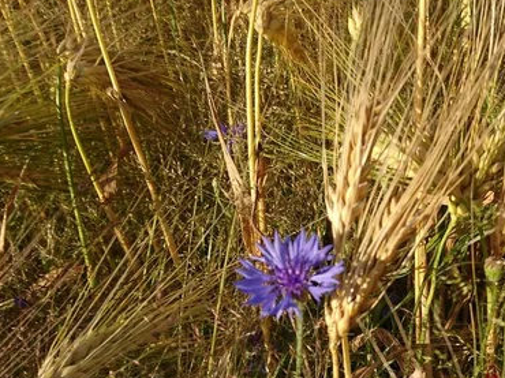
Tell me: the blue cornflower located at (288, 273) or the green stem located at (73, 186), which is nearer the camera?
The blue cornflower.

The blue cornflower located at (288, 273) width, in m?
0.039 m.

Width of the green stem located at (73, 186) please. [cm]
0.3 cm.

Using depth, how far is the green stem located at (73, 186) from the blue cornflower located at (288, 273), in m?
0.190 m.

